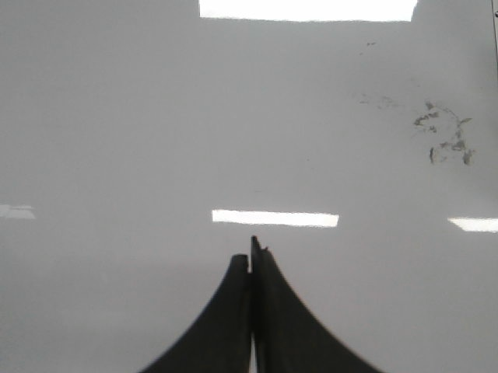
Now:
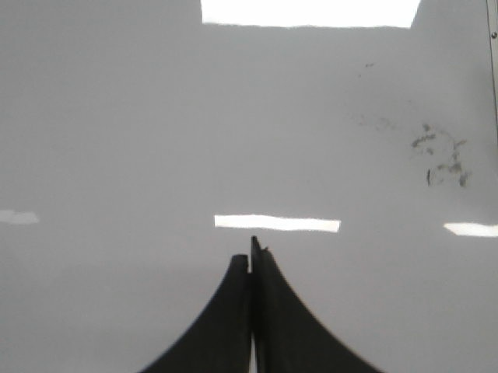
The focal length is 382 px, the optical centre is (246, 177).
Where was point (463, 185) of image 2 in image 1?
[467, 163]
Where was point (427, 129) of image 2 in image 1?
[430, 107]
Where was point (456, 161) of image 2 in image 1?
[460, 138]
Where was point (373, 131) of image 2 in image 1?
[374, 109]
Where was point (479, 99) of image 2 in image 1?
[483, 76]
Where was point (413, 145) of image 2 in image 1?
[416, 123]
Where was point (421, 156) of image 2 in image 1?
[424, 134]
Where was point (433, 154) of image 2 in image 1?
[436, 132]
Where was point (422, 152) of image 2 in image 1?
[424, 130]
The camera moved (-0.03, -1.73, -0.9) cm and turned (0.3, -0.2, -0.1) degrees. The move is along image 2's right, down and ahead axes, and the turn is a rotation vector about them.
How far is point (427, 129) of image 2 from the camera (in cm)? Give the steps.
Same point in image 1: (430, 107)
Lens distortion: small
Corrected for the turn = (430, 107) rotated by (-0.3, 0.2, 0.1) degrees = (432, 109)
Disparity in y = 109 - 129 = -20 px
Pixels from centre = 109 - 177 = -68 px
Depth = (focal length * move down - pixels from centre * move ahead) / disparity = (382 * (-1.73) - (-68) * (-0.9)) / (-20) = (-660.86 - 61.2) / (-20) = -722.06 / (-20) = 36.1 cm
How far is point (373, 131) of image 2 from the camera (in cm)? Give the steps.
Same point in image 1: (374, 109)
Lens distortion: small
Corrected for the turn = (374, 109) rotated by (-0.3, 0.2, 0.1) degrees = (375, 111)
Disparity in y = 111 - 131 = -20 px
Pixels from centre = 111 - 177 = -66 px
Depth = (focal length * move down - pixels from centre * move ahead) / disparity = (382 * (-1.73) - (-66) * (-0.9)) / (-20) = (-660.86 - 59.4) / (-20) = -720.26 / (-20) = 36.0 cm
